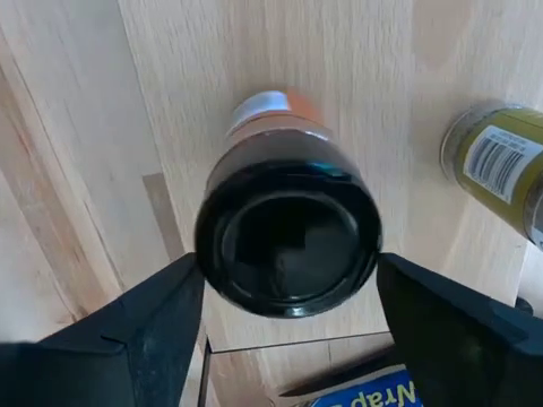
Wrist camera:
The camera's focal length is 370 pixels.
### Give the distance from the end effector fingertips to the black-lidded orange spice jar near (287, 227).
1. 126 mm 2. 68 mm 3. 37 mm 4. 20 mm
4.

